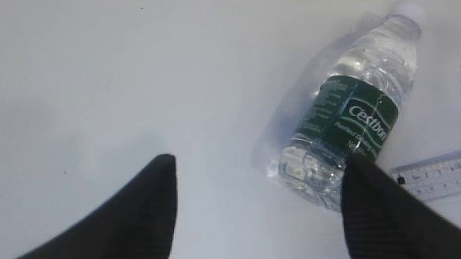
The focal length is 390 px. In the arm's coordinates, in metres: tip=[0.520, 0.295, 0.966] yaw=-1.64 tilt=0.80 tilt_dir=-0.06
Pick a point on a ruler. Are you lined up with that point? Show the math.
Ruler: pixel (457, 172)
Spot straight below the gripper: (256, 226)
Gap right in the picture ~ 0.156 m
Gap up in the picture ~ 0.042 m
Picture right, in the arm's axes = (cos(yaw), sin(yaw)) = (cos(-1.64), sin(-1.64)) = (-0.069, -0.998)
Picture up, in the arm's axes = (-sin(yaw), cos(yaw)) = (0.998, -0.069)
Move = gap right * picture right + gap up * picture up = 0.156 * (-0.069, -0.998) + 0.042 * (0.998, -0.069) = (0.031, -0.159) m
Target = tip + move = (0.520, 0.295) + (0.031, -0.159) = (0.551, 0.136) m
Distance to move = sqrt(0.031**2 + (-0.159)**2) = 0.162 m
Lined up (within 0.02 m)? 0.162 >= 0.02, so no
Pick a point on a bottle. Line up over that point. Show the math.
Bottle: pixel (351, 115)
Spot straight below the gripper: (256, 226)
Gap right in the picture ~ 0.064 m
Gap up in the picture ~ 0.069 m
Picture right, in the arm's axes = (cos(yaw), sin(yaw)) = (cos(-1.64), sin(-1.64)) = (-0.069, -0.998)
Picture up, in the arm's axes = (-sin(yaw), cos(yaw)) = (0.998, -0.069)
Move = gap right * picture right + gap up * picture up = 0.064 * (-0.069, -0.998) + 0.069 * (0.998, -0.069) = (0.064, -0.069) m
Target = tip + move = (0.520, 0.295) + (0.064, -0.069) = (0.584, 0.226) m
Distance to move = sqrt(0.064**2 + (-0.069)**2) = 0.094 m
Already lined up (within 0.02 m)? 0.094 >= 0.02, so no
